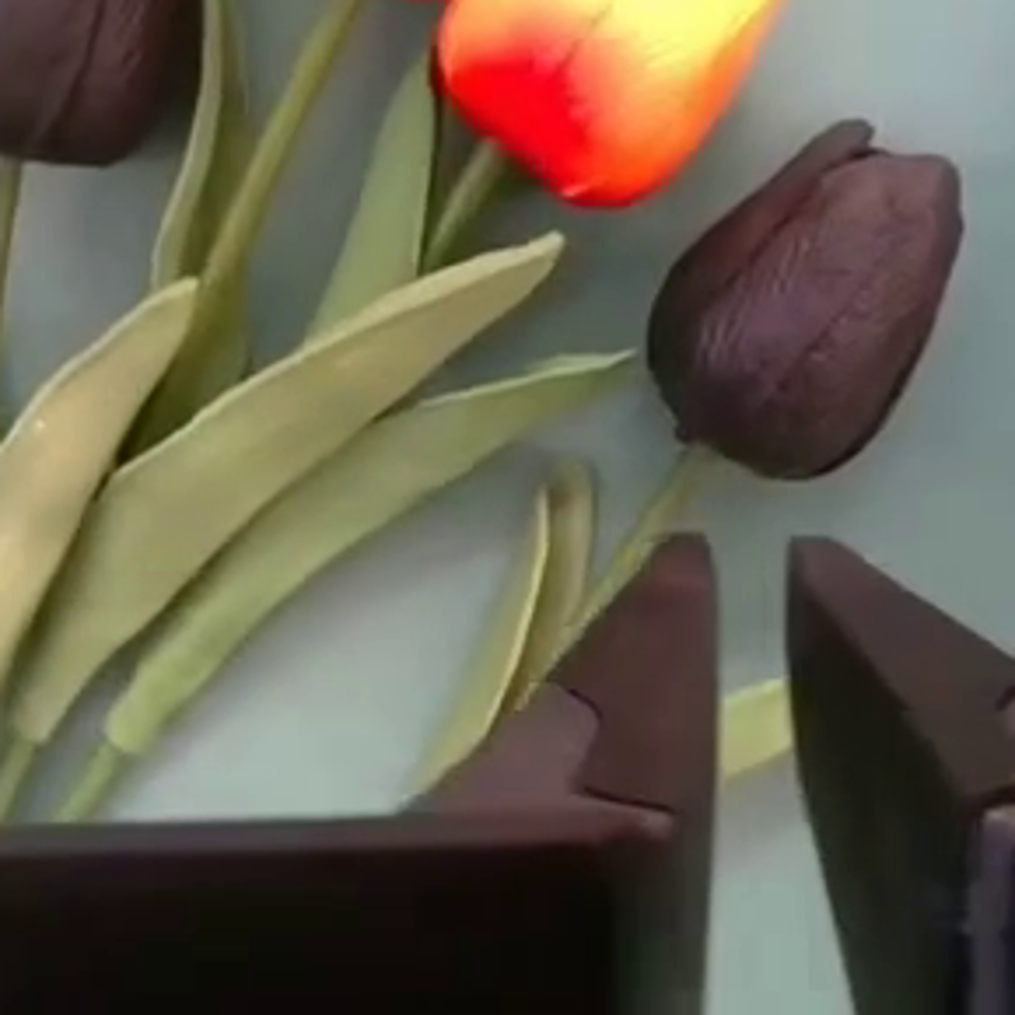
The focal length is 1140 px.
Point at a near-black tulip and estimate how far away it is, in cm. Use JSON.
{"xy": [799, 302], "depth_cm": 14.5}
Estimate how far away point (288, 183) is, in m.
0.159
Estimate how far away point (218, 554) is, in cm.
16.1
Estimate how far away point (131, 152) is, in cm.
14.8
